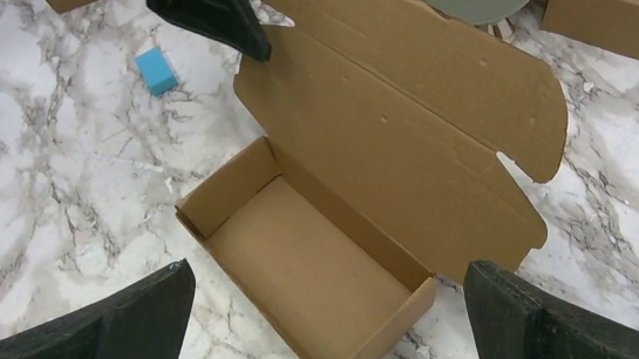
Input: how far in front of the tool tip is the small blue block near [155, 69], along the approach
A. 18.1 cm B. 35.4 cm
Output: B. 35.4 cm
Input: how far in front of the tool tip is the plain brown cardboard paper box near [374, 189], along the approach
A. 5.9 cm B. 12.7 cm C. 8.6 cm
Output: B. 12.7 cm
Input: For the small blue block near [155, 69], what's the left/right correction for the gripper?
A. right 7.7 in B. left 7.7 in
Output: B. left 7.7 in
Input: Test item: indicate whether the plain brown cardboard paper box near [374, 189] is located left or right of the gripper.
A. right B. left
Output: A. right
